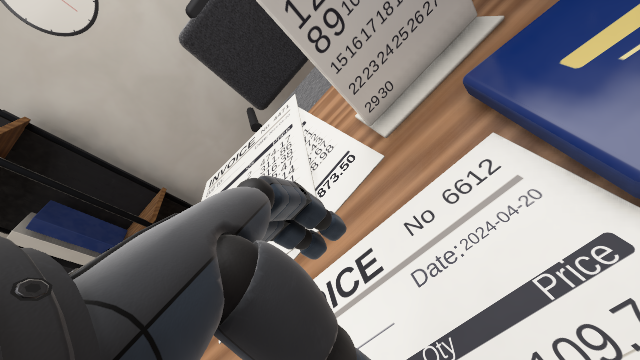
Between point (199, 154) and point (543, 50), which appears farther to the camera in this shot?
point (199, 154)

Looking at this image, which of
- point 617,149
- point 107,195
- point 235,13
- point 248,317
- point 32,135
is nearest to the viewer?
point 248,317

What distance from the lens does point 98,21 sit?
4.760 ft

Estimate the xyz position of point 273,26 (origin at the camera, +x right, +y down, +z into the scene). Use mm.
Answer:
(-238, -787, 1357)

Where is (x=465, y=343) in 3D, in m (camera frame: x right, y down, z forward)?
(0.128, 0.144, 0.233)

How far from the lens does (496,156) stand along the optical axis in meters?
0.305

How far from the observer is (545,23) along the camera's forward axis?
0.316m

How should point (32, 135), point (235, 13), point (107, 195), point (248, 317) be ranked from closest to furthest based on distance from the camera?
point (248, 317)
point (235, 13)
point (32, 135)
point (107, 195)

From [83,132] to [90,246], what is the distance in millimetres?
716

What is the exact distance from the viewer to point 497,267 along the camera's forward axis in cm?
24.7

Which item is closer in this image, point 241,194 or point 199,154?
point 241,194

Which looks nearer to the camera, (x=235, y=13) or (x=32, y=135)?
(x=235, y=13)

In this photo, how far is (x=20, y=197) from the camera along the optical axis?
5.281ft

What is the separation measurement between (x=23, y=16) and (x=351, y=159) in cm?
190.5

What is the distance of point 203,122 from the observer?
1.861m

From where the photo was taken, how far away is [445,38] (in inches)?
17.95

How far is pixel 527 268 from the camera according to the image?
231 millimetres

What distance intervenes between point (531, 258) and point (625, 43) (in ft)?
0.709

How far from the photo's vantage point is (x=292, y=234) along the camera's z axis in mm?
162

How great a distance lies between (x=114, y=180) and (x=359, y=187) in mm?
1901

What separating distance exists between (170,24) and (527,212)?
192.7 cm

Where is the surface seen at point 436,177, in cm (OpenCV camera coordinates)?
(15.4, -0.3, 34.9)

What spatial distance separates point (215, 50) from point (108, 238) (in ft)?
4.414
